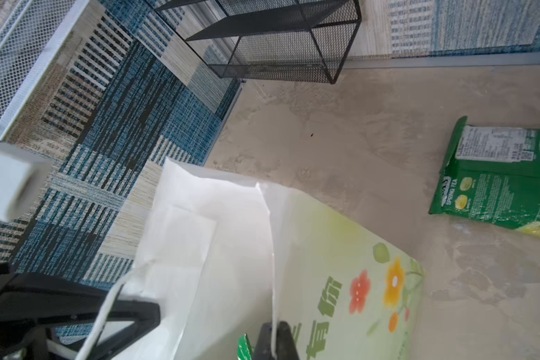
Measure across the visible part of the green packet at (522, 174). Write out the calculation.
Real span: about 12.1 cm
Edges: (509, 228), (534, 129)
Apparent span = sqrt((534 - 509)^2 + (228 - 129)^2) = 102 px
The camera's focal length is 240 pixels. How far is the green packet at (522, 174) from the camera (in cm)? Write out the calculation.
Distance from the camera = focal length * real span / apparent span = 240 * 12.1 / 102 = 28.5 cm
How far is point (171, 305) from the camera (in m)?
0.163
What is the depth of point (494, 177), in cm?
28.7
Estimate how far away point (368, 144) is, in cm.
41.9
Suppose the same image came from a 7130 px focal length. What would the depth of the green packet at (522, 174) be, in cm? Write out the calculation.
Distance from the camera = focal length * real span / apparent span = 7130 * 12.1 / 102 = 845.8 cm
